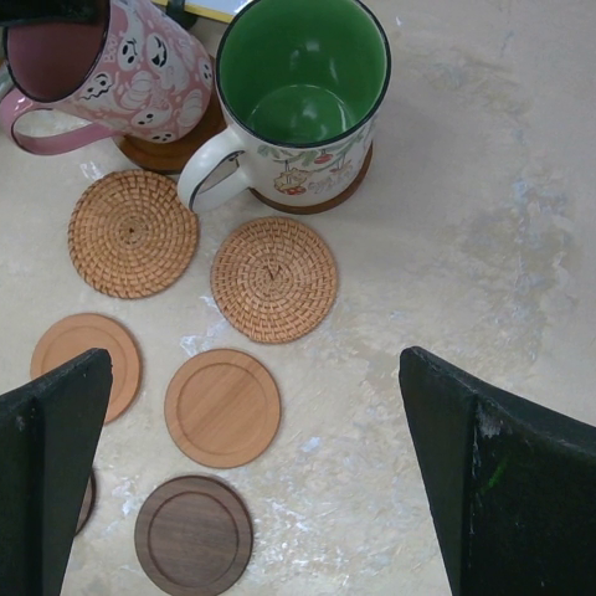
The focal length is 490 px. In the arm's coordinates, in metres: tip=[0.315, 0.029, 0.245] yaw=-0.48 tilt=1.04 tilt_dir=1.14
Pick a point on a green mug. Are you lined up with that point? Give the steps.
Green mug: pixel (303, 65)
Where the gripper would land, going straight down: (280, 368)
Gap right in the picture: about 0.022 m
Gap up in the picture: about 0.214 m
Picture right, in the arm's axes = (cos(yaw), sin(yaw)) = (cos(-0.48), sin(-0.48)) = (0.887, -0.462)
Picture up, in the arm's axes = (-sin(yaw), cos(yaw)) = (0.462, 0.887)
Move = gap right * picture right + gap up * picture up = 0.022 * (0.887, -0.462) + 0.214 * (0.462, 0.887) = (0.118, 0.180) m
New position = tip + move = (0.315, 0.029) + (0.118, 0.180) = (0.433, 0.209) m
Distance to move = sqrt(0.118^2 + 0.180^2) = 0.215 m
Lined up (within 0.02 m)? 0.215 >= 0.02, so no
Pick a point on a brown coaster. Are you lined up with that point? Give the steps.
Brown coaster: pixel (132, 235)
Where the gripper would land, going straight down: (280, 368)
Gap right in the picture: about -0.118 m
Gap up in the picture: about 0.108 m
Picture right, in the arm's axes = (cos(yaw), sin(yaw)) = (cos(-0.48), sin(-0.48)) = (0.887, -0.462)
Picture up, in the arm's axes = (-sin(yaw), cos(yaw)) = (0.462, 0.887)
Move = gap right * picture right + gap up * picture up = -0.118 * (0.887, -0.462) + 0.108 * (0.462, 0.887) = (-0.055, 0.150) m
New position = tip + move = (0.315, 0.029) + (-0.055, 0.150) = (0.260, 0.179) m
Distance to move = sqrt((-0.055)^2 + 0.150^2) = 0.160 m
Lined up (within 0.02 m)? 0.160 >= 0.02, so no
